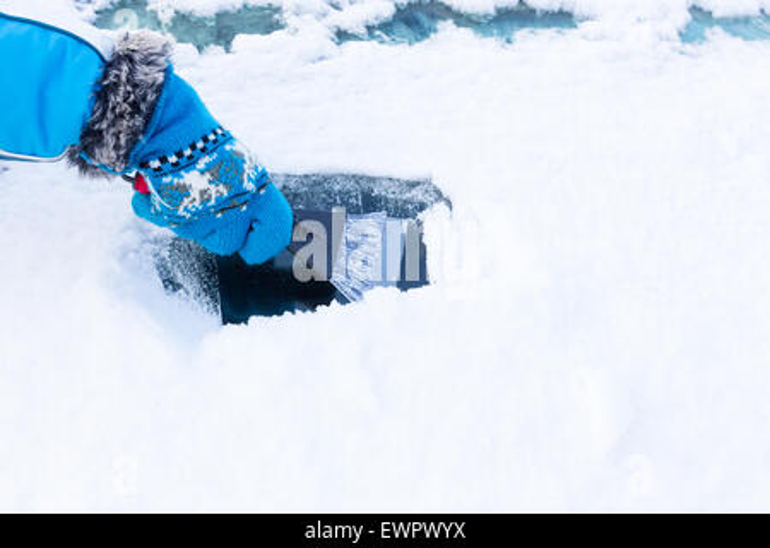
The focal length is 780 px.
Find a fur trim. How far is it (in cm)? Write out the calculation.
Pixel: (124, 101)
Edges: (89, 175), (154, 33)
Size in the image = sqrt((154 - 89)^2 + (175 - 33)^2) = 156 px
Physical size: about 13.3 cm
Distance from the camera = focal length * physical size / size in the image = 780 * 13.3 / 156 = 66.5 cm
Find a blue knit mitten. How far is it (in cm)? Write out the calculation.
Pixel: (180, 156)
Edges: (103, 72), (271, 256)
Size in the image = sqrt((271 - 103)^2 + (256 - 72)^2) = 249 px
Physical size: about 22.6 cm
Distance from the camera = focal length * physical size / size in the image = 780 * 22.6 / 249 = 70.8 cm
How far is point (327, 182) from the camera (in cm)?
97.9
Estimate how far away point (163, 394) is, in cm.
70.3
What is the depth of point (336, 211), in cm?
99.1
